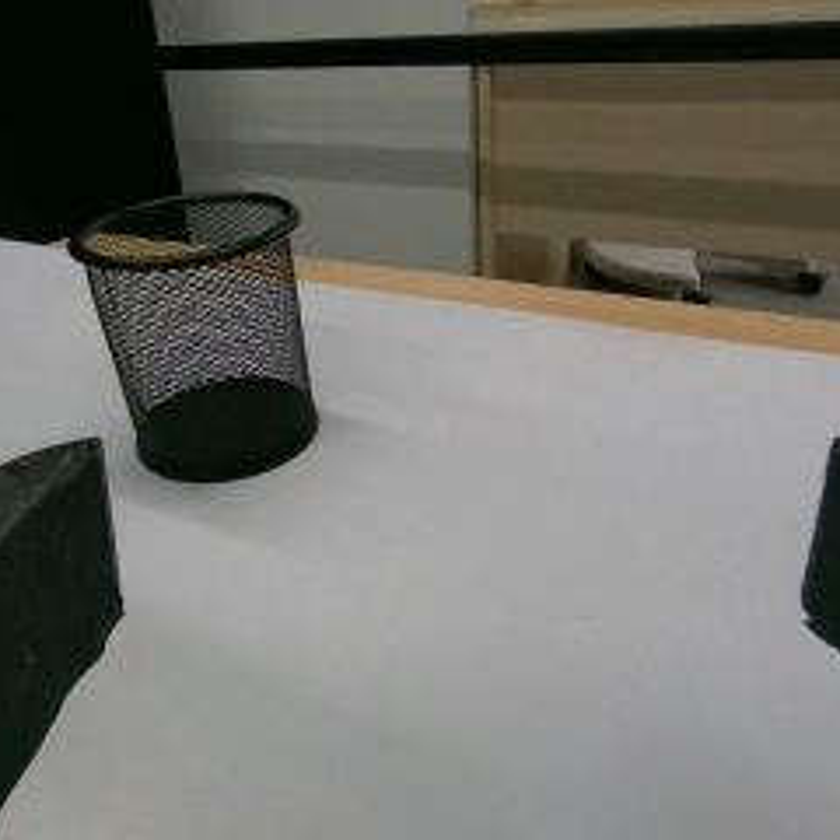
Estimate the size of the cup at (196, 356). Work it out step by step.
Physical size ≈ 12.6 cm
Edge pixels: (179, 197), (210, 482)
Size in the image = sqrt((210 - 179)^2 + (482 - 197)^2) = 287 px
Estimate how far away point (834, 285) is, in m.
1.975
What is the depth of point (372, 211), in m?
1.644
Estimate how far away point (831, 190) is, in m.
1.249
